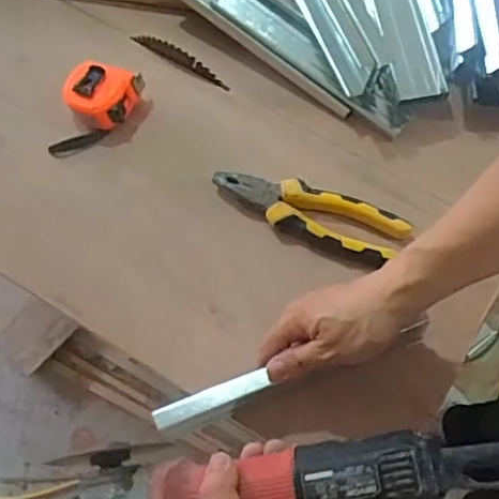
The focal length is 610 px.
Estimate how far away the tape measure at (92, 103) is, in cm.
62.8
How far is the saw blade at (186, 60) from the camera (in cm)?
66.9
